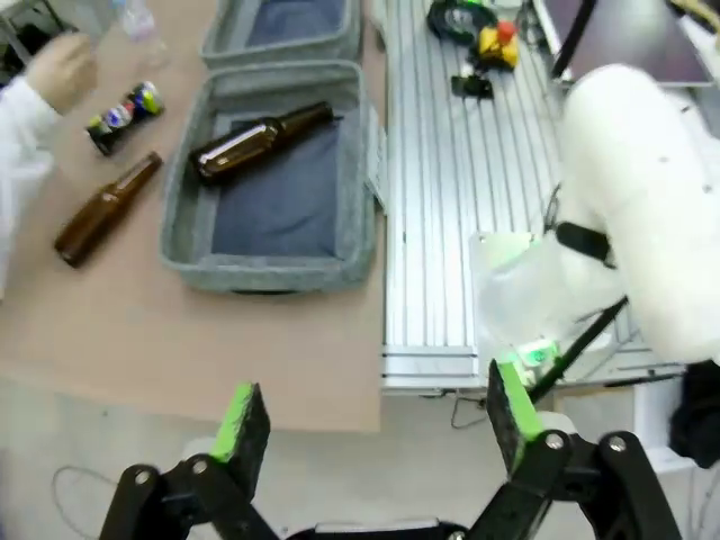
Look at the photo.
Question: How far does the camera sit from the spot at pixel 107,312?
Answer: 46.2 cm.

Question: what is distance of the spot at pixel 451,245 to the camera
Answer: 62.9 cm.

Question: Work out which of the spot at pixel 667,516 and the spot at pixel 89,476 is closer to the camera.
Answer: The spot at pixel 667,516.

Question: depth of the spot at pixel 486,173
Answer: 67.0 cm.

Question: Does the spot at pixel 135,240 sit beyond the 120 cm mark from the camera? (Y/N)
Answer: N.

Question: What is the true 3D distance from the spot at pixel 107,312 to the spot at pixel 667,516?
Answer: 56.7 cm.

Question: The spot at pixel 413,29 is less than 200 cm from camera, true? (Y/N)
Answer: Y.

